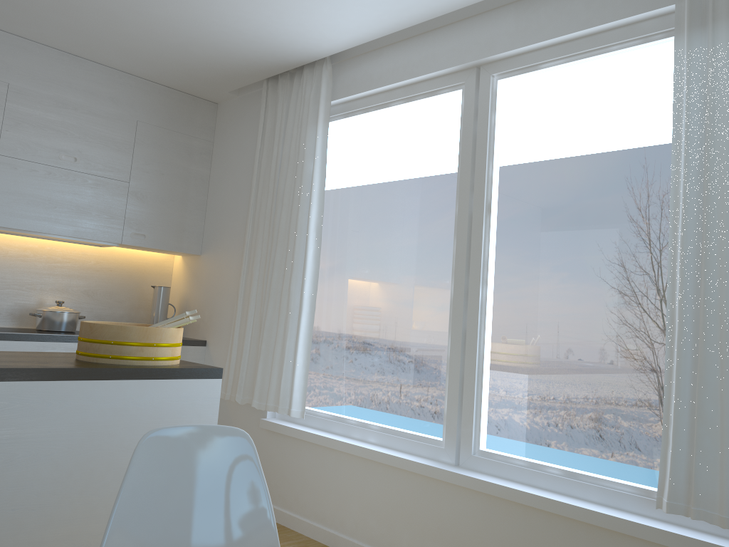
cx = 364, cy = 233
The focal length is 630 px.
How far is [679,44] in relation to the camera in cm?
237

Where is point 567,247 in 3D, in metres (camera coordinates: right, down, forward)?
(0.87, 0.06, 2.69)

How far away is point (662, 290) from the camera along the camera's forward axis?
239cm

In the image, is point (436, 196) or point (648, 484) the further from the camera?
point (436, 196)

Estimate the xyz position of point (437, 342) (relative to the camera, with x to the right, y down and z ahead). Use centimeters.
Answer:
(36, 53, 310)

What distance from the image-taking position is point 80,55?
4.01 metres

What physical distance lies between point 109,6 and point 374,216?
5.90 ft

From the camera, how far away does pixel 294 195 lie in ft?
12.4

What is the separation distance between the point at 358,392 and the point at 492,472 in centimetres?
92

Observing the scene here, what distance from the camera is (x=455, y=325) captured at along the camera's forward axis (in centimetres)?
300

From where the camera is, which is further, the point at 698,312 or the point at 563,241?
the point at 563,241

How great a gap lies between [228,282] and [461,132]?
6.56 feet

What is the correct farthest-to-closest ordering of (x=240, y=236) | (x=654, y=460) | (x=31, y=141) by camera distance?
(x=240, y=236) > (x=31, y=141) > (x=654, y=460)

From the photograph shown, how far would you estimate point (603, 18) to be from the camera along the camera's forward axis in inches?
104

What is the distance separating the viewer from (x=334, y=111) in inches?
152

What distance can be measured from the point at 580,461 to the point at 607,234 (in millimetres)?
918

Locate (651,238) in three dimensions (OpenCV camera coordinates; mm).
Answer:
(1114, 20, 2450)

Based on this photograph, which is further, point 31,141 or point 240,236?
point 240,236

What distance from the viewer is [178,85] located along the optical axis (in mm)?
4422

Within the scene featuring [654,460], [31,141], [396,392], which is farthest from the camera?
[31,141]

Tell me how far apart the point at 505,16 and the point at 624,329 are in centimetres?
154

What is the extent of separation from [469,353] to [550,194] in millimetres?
815

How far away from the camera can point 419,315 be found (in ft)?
10.5
